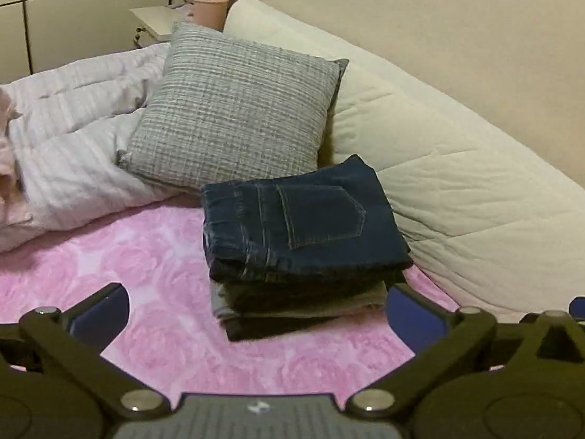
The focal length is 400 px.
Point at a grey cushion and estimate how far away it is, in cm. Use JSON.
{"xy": [232, 108], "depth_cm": 77.2}
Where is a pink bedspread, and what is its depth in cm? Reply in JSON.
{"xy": [174, 345], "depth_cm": 59.9}
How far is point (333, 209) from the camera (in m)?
0.610
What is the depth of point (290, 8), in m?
1.166
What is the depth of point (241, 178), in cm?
75.7
